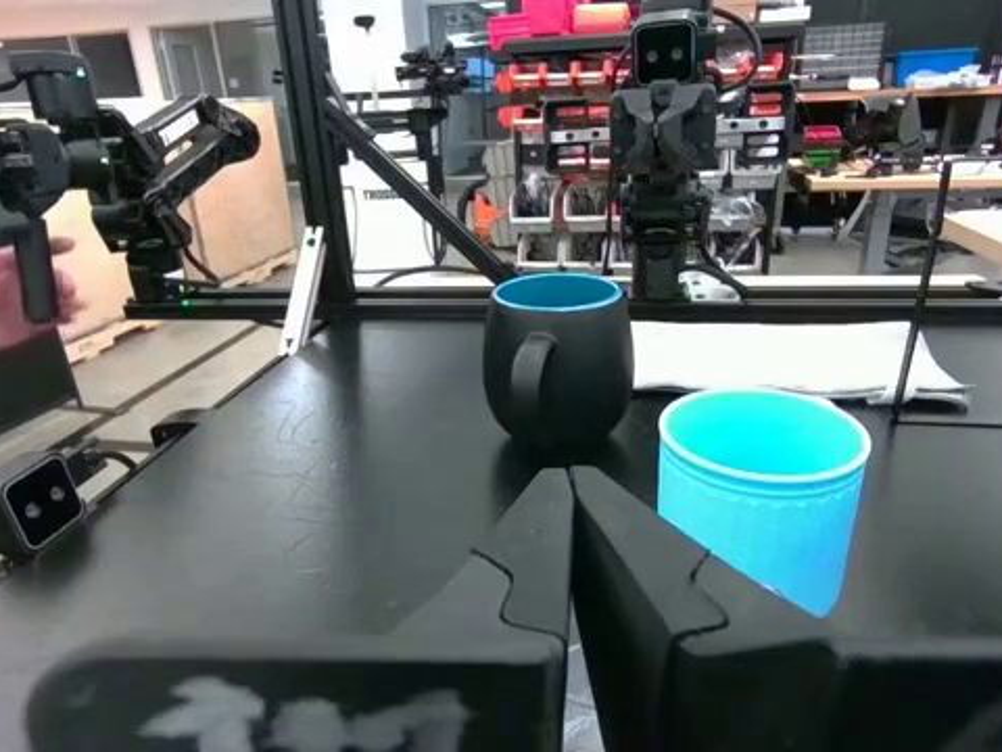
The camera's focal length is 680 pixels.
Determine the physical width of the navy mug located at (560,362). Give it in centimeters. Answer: 9.8 cm
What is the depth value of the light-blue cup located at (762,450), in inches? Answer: 13.0 in
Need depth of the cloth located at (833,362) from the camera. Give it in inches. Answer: 22.3 in
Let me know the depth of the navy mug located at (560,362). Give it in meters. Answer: 0.422 m
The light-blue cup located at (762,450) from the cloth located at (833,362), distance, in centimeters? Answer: 28.5 cm
